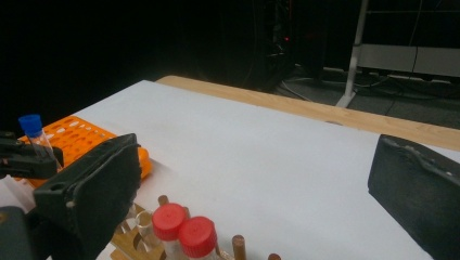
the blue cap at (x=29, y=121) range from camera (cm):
22.6
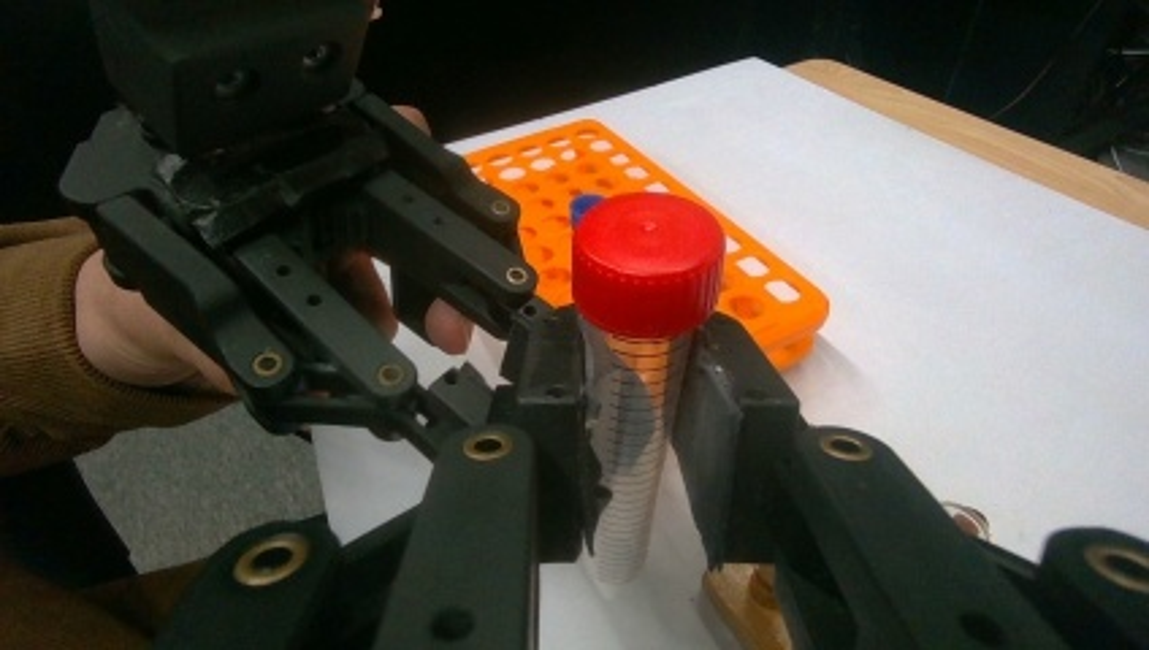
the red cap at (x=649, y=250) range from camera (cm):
6.6
